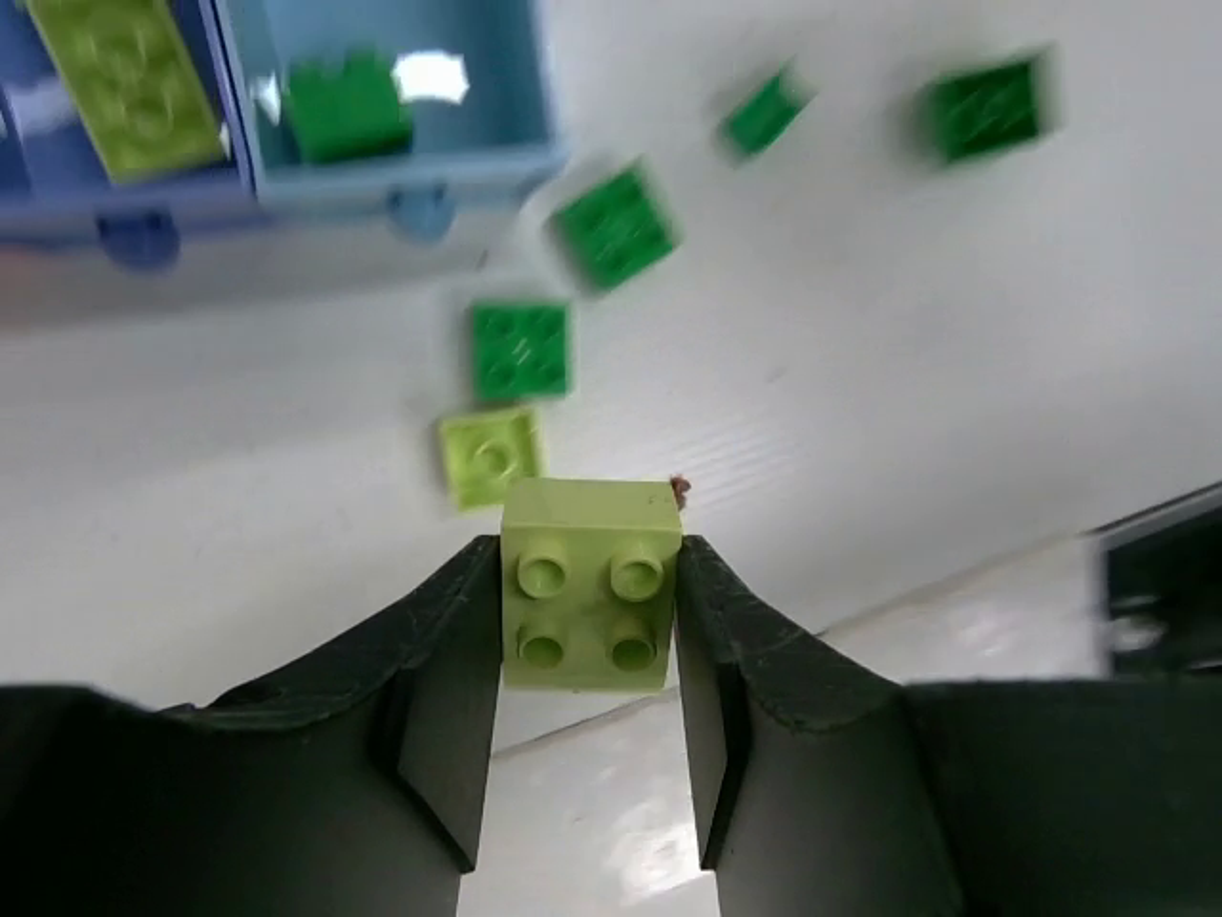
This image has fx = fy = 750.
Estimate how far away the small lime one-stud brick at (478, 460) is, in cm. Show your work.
Real span ≈ 3.3 cm
Edge pixels: (443, 466), (543, 449)
Span in the image = sqrt((543 - 443)^2 + (466 - 449)^2) = 101 px
Depth = focal length * real span / span in the image = 750 * 3.3 / 101 = 24.5 cm
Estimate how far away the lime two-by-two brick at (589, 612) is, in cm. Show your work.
Real span ≈ 4.1 cm
Edge pixels: (587, 691), (593, 481)
Span in the image = sqrt((593 - 587)^2 + (691 - 481)^2) = 210 px
Depth = focal length * real span / span in the image = 750 * 4.1 / 210 = 14.6 cm
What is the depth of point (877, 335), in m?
0.302
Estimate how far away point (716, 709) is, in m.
0.076
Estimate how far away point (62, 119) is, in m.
0.215
